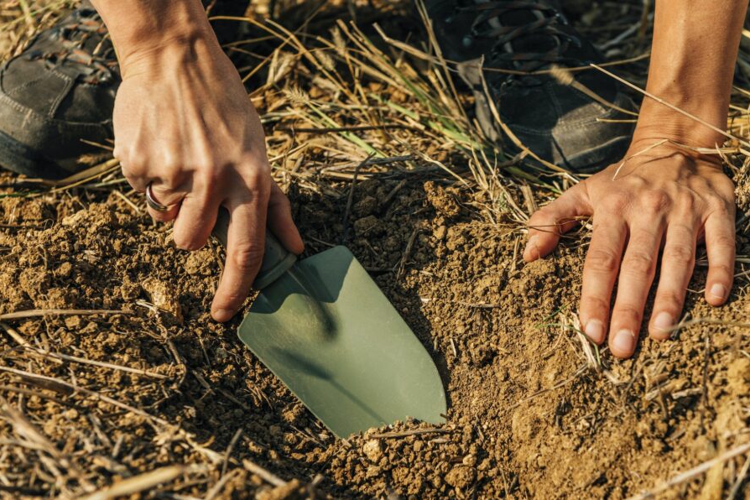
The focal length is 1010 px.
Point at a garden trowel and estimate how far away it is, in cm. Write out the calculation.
Location: (336, 341)
Endpoints: (216, 226), (441, 422)
Size in the image = √((441 − 216)² + (422 − 226)²) = 298 px
Actual size ≈ 20.1 cm
Distance = focal length × actual size / size in the image = 1010 × 20.1 / 298 = 68.1 cm
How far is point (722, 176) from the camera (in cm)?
67.2
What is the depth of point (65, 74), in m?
0.784
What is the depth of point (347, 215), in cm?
72.7
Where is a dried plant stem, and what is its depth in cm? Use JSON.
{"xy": [656, 490], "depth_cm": 55.4}
